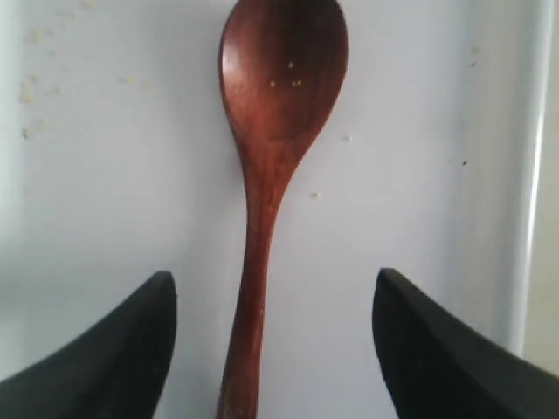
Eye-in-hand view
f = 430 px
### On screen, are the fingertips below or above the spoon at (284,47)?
In the image, the fingertips are below the spoon at (284,47).

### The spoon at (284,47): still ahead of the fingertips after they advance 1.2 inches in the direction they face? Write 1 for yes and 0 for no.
1

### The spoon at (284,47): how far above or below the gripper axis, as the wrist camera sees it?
2.6 inches up relative to the gripper axis.

